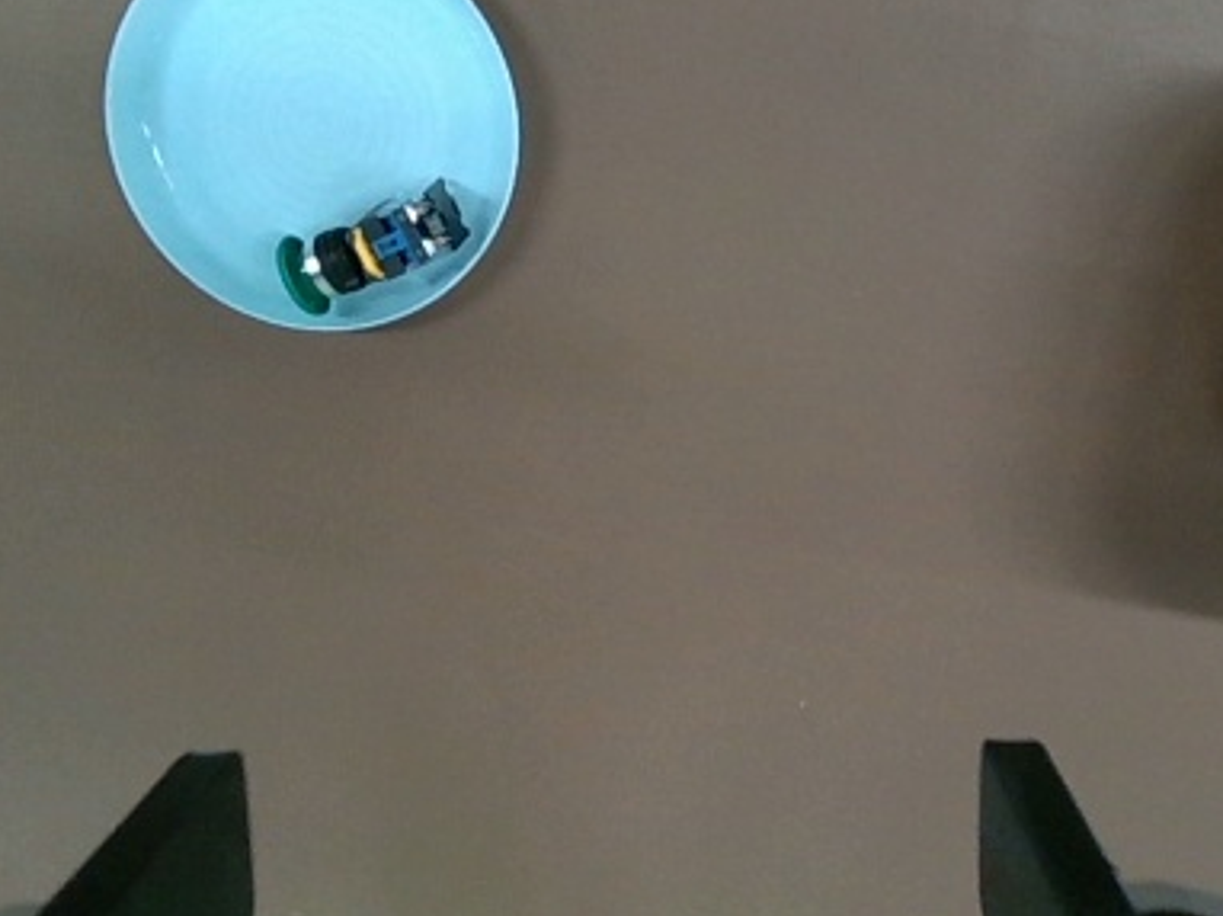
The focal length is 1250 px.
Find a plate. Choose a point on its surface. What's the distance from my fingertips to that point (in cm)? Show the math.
Where the fingertips would meet: at (623, 771), depth ≈ 16.4 cm
Plate: at (302, 72), depth ≈ 55.2 cm
Forward = object depth - fingertip depth = 55.2 - 16.4 = 38.8 cm
Right of the fingertips ≈ -16.7 cm
Down from the fingertips ≈ -16.5 cm
Total distance = √(forward² + right² + down²) = √(38.8² + (-16.7)² + (-16.5)²) = 45.3 cm
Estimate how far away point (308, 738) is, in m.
0.643
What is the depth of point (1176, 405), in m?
0.575
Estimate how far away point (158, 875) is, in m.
0.124
